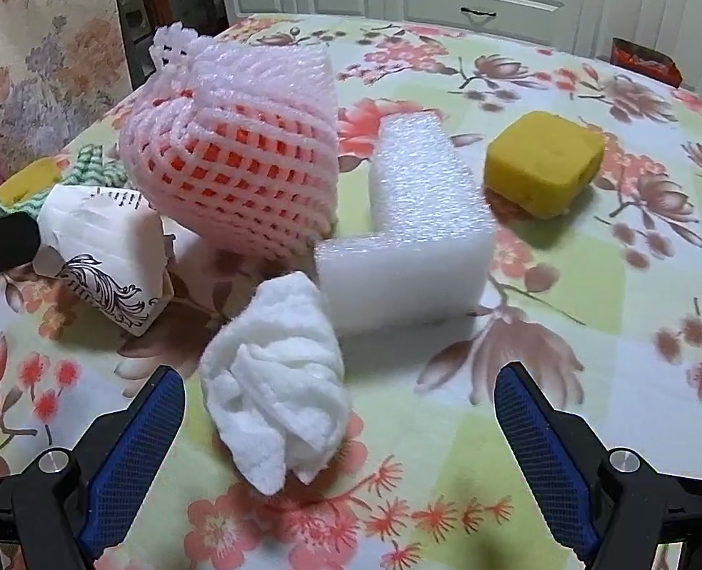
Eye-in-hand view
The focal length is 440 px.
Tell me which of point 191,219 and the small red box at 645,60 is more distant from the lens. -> the small red box at 645,60
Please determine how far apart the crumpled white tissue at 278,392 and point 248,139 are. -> Close to 8.3 cm.
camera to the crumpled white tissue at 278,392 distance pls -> About 12.6 cm.
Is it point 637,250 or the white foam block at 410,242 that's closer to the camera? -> The closer one is the white foam block at 410,242.
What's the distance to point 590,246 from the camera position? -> Roughly 20.1 cm.
